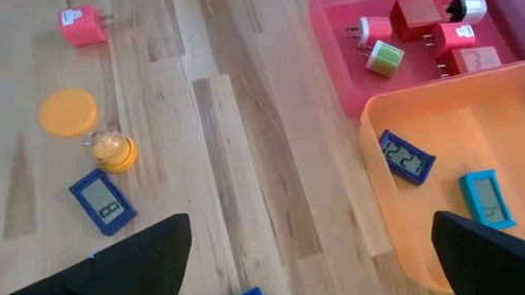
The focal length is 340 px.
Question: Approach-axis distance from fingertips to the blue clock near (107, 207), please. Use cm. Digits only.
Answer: 20.1

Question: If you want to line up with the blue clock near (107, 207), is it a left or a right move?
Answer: left

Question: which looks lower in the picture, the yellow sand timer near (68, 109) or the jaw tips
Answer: the jaw tips

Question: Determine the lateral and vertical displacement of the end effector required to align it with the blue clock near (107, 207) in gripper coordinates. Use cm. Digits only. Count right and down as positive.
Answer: -18.7, 10.0

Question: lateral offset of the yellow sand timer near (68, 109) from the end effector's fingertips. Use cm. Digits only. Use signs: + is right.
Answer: -18.8

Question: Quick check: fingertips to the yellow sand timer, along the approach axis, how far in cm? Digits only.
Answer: 17.5

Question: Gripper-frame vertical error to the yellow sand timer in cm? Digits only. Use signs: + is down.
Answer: -0.3

